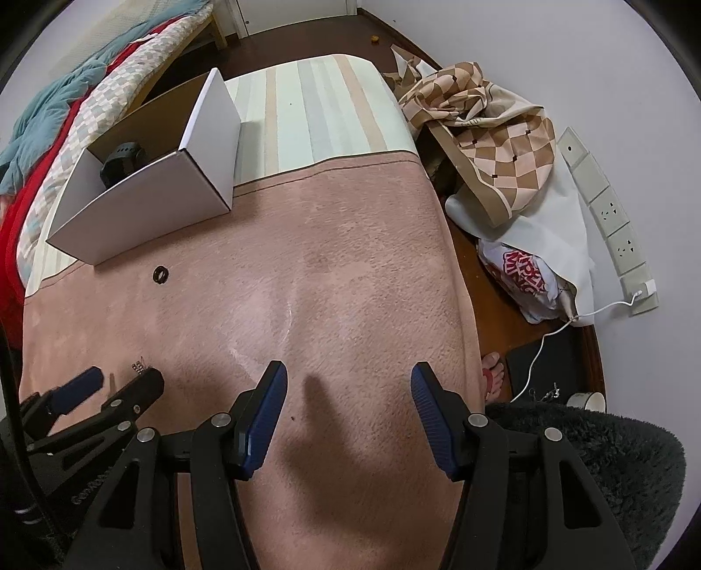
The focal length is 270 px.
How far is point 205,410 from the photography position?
0.140m

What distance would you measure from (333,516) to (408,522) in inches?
1.75

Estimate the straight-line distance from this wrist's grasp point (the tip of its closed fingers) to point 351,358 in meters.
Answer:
0.016

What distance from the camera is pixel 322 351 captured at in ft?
0.481

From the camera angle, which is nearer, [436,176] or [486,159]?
[486,159]

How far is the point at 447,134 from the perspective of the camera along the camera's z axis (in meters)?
0.447

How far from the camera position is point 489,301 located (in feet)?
1.890

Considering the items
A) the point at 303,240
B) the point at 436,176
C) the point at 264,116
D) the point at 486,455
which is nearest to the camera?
the point at 486,455

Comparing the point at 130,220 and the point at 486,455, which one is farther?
the point at 130,220

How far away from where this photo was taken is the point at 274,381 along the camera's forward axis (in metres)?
0.098

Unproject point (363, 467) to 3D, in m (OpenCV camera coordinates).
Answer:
(0.008, 0.093, 0.128)

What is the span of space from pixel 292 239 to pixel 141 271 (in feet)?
0.434

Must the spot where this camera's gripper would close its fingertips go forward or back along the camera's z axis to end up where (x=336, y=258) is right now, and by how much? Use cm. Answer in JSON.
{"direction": "forward", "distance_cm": 3.2}

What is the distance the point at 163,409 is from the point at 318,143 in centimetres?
22.8

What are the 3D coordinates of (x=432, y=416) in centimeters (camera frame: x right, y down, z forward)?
(2.8, 3.9, 8.0)

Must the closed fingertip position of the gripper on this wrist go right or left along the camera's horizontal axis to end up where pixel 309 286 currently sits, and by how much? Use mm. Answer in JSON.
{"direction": "left", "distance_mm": 24}

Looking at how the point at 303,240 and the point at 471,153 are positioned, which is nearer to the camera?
the point at 303,240

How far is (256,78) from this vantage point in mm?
232

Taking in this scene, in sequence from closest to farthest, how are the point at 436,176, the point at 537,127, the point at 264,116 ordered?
the point at 264,116, the point at 537,127, the point at 436,176

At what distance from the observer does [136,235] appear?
0.163 meters

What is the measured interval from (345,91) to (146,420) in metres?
0.324

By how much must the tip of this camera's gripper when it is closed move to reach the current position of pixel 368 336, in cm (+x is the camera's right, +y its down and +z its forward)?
(1.0, -1.6, 1.8)

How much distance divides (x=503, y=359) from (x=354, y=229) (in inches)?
21.22

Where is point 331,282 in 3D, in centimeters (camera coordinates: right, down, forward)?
(-1.0, -0.9, 15.7)

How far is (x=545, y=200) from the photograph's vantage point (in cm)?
45.7

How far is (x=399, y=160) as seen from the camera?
0.179m

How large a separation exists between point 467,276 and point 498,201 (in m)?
0.215
